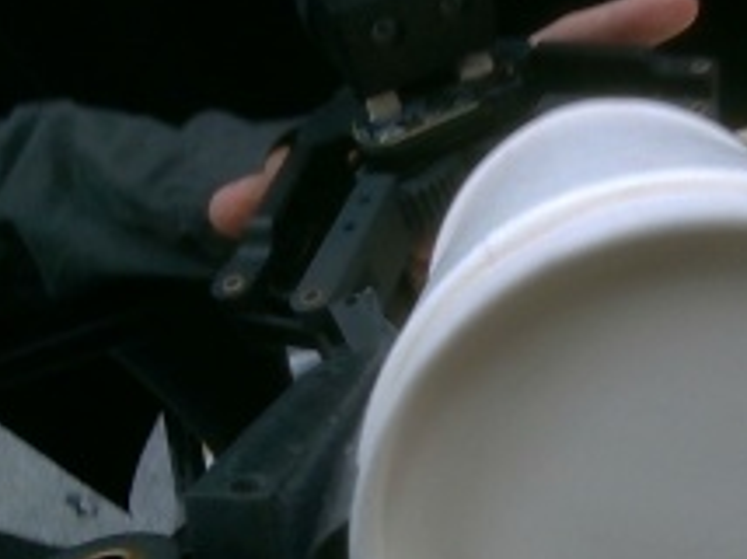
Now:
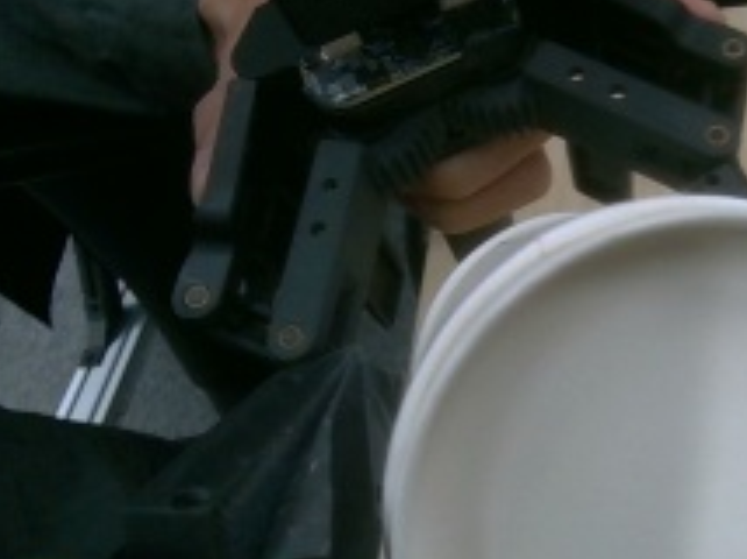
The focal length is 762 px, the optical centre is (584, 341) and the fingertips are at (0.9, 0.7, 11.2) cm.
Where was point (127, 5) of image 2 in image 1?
[204, 185]
